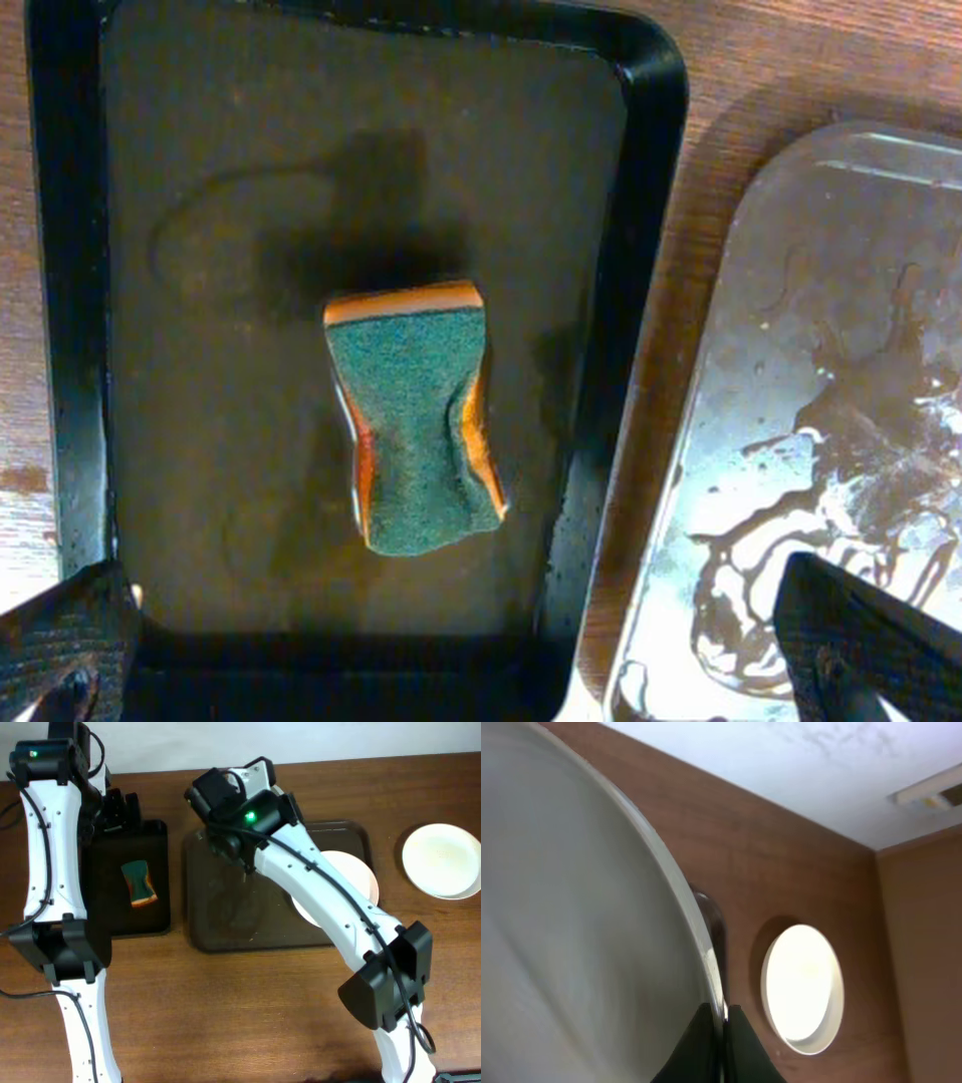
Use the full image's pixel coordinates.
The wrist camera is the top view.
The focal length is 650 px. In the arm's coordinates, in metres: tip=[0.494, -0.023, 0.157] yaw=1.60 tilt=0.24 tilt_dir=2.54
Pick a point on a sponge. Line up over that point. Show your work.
Sponge: pixel (414, 419)
Spot straight below the gripper: (405, 361)
Error right in the picture ~ 0.003 m
Error up in the picture ~ -0.021 m
Picture right, in the arm's axes = (cos(yaw), sin(yaw)) = (cos(1.60), sin(1.60)) = (-0.029, 1.000)
Picture up, in the arm's axes = (-sin(yaw), cos(yaw)) = (-1.000, -0.029)
Move = error right * picture right + error up * picture up = 0.003 * (-0.029, 1.000) + (-0.021) * (-1.000, -0.029) = (0.021, 0.004) m
New position = tip + move = (0.494, -0.023) + (0.021, 0.004) = (0.515, -0.019) m
Distance to move = sqrt(0.021**2 + 0.004**2) = 0.021 m
Lined up before the move (within 0.02 m)? 0.021 >= 0.02, so no
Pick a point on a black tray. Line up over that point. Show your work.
Black tray: pixel (62, 302)
Spot straight below the gripper: (405, 361)
Error right in the picture ~ -0.107 m
Error up in the picture ~ 0.022 m
Picture right, in the arm's axes = (cos(yaw), sin(yaw)) = (cos(1.60), sin(1.60)) = (-0.029, 1.000)
Picture up, in the arm's axes = (-sin(yaw), cos(yaw)) = (-1.000, -0.029)
Move = error right * picture right + error up * picture up = -0.107 * (-0.029, 1.000) + 0.022 * (-1.000, -0.029) = (-0.019, -0.108) m
New position = tip + move = (0.494, -0.023) + (-0.019, -0.108) = (0.475, -0.131) m
Distance to move = sqrt((-0.019)**2 + (-0.108)**2) = 0.110 m
Lined up before the move (within 0.02 m)? 0.110 >= 0.02, so no
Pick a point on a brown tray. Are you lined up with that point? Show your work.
Brown tray: pixel (860, 361)
Spot straight below the gripper: (405, 361)
Error right in the picture ~ 0.201 m
Error up in the picture ~ -0.015 m
Picture right, in the arm's axes = (cos(yaw), sin(yaw)) = (cos(1.60), sin(1.60)) = (-0.029, 1.000)
Picture up, in the arm's axes = (-sin(yaw), cos(yaw)) = (-1.000, -0.029)
Move = error right * picture right + error up * picture up = 0.201 * (-0.029, 1.000) + (-0.015) * (-1.000, -0.029) = (0.009, 0.201) m
New position = tip + move = (0.494, -0.023) + (0.009, 0.201) = (0.503, 0.178) m
Distance to move = sqrt(0.009**2 + 0.201**2) = 0.201 m
Lined up (within 0.02 m)? 0.201 >= 0.02, so no
